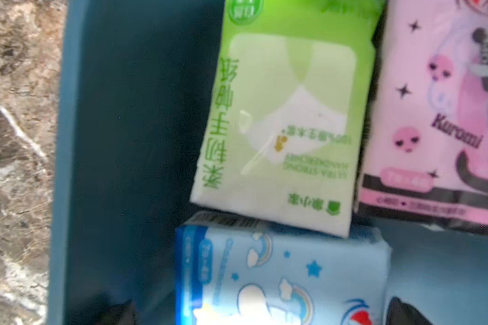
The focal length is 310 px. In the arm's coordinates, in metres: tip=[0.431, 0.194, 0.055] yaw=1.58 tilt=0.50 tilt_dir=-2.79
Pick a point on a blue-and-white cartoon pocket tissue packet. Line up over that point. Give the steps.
Blue-and-white cartoon pocket tissue packet: at (278, 289)
Spot straight below the gripper: (259, 314)
Gap right in the picture: about 0.006 m
Gap up in the picture: about 0.008 m
Picture right, in the arm's axes = (cos(yaw), sin(yaw)) = (cos(1.58), sin(1.58)) = (-0.009, 1.000)
Picture up, in the arm's axes = (-sin(yaw), cos(yaw)) = (-1.000, -0.009)
Move = gap right * picture right + gap up * picture up = 0.006 * (-0.009, 1.000) + 0.008 * (-1.000, -0.009) = (-0.008, 0.006) m
New position = tip + move = (0.431, 0.194) + (-0.008, 0.006) = (0.423, 0.200) m
Length of the move = sqrt((-0.008)^2 + 0.006^2) = 0.010 m
Lined up already (within 0.02 m)? 0.010 < 0.02, so yes
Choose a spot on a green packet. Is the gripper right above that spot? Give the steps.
Green packet: at (296, 57)
Spot straight below the gripper: (259, 314)
Gap right in the picture: about 0.011 m
Gap up in the picture: about 0.072 m
Picture right, in the arm's axes = (cos(yaw), sin(yaw)) = (cos(1.58), sin(1.58)) = (-0.009, 1.000)
Picture up, in the arm's axes = (-sin(yaw), cos(yaw)) = (-1.000, -0.009)
Move = gap right * picture right + gap up * picture up = 0.011 * (-0.009, 1.000) + 0.072 * (-1.000, -0.009) = (-0.072, 0.010) m
New position = tip + move = (0.431, 0.194) + (-0.072, 0.010) = (0.359, 0.204) m
Length of the move = sqrt((-0.072)^2 + 0.010^2) = 0.073 m
Lined up (within 0.02 m)? 0.073 >= 0.02, so no
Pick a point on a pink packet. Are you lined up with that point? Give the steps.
Pink packet: at (478, 30)
Spot straight below the gripper: (259, 314)
Gap right in the picture: about 0.061 m
Gap up in the picture: about 0.077 m
Picture right, in the arm's axes = (cos(yaw), sin(yaw)) = (cos(1.58), sin(1.58)) = (-0.009, 1.000)
Picture up, in the arm's axes = (-sin(yaw), cos(yaw)) = (-1.000, -0.009)
Move = gap right * picture right + gap up * picture up = 0.061 * (-0.009, 1.000) + 0.077 * (-1.000, -0.009) = (-0.078, 0.060) m
New position = tip + move = (0.431, 0.194) + (-0.078, 0.060) = (0.353, 0.254) m
Length of the move = sqrt((-0.078)^2 + 0.060^2) = 0.098 m
Lined up (within 0.02 m)? 0.098 >= 0.02, so no
